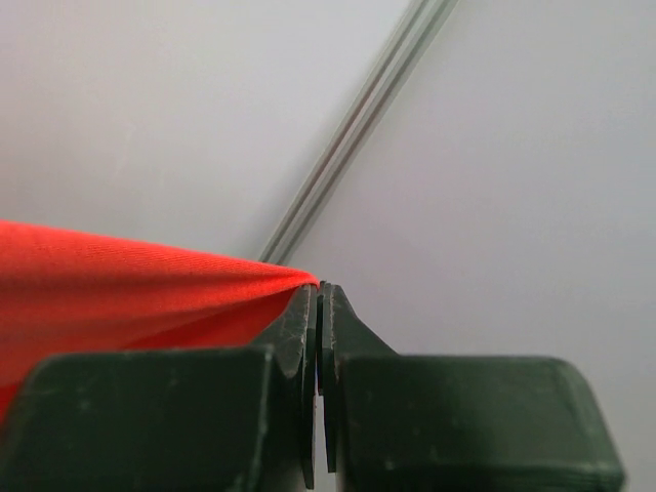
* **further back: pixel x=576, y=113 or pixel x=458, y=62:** pixel x=458, y=62
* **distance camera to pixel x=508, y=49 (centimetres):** 41.0
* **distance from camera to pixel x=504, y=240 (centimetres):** 38.3
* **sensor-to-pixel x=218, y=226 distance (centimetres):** 55.7
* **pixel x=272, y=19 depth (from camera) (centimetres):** 42.5
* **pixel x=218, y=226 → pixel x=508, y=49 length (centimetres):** 40.9
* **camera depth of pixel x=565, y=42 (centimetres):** 37.2
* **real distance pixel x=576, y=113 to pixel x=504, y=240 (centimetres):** 12.8
